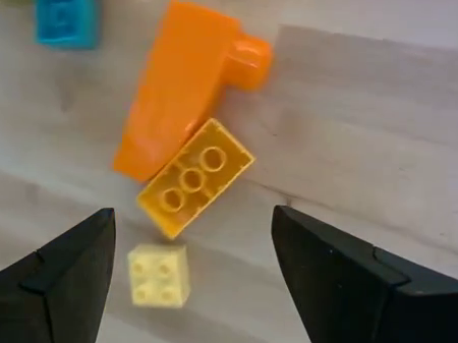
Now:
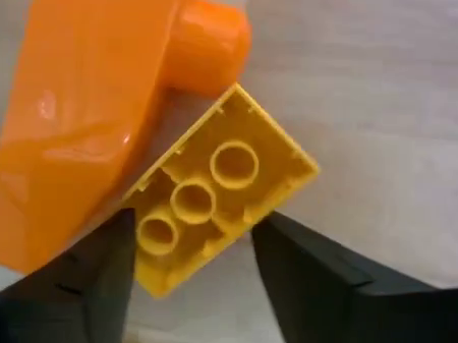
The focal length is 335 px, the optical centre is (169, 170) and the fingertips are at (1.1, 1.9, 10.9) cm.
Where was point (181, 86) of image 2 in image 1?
[234, 84]
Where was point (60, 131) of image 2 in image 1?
[154, 123]
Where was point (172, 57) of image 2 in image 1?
[227, 68]
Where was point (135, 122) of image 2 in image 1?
[200, 110]
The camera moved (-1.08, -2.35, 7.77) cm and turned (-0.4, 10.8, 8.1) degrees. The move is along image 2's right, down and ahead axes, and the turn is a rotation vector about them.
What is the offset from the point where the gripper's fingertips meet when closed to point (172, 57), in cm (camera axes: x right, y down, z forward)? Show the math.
Match in image 1: (227, 68)
Lens distortion: small
With the camera's turn undone = (227, 68) rotated by (0.4, -10.8, -8.1) degrees = (149, 64)
Shift in x = 149 - 172 = -23 px
Pixels from centre = 149 - 169 = -20 px
Depth = (focal length * move right - pixels from centre * move ahead) / shift = (335 * (-1.08) - (-20) * 7.77) / (-23) = (-361.8 - (-155.4)) / (-23) = -206.4 / (-23) = 9.0 cm
Right of the camera = (x - centre x) * depth / focal length = (172 - 169) * 9.0 / 335 = 0.1 cm
Down from the camera = (y - centre y) * depth / focal length = (57 - 170) * 9.0 / 335 = -3.0 cm
Offset = (right, down, depth) - fingertips = (0.1, -3.0, 9.0) - (1.1, 1.9, 10.9) = (-1.0, -4.9, -1.9) cm
Would closing now pinch that exact spot? no
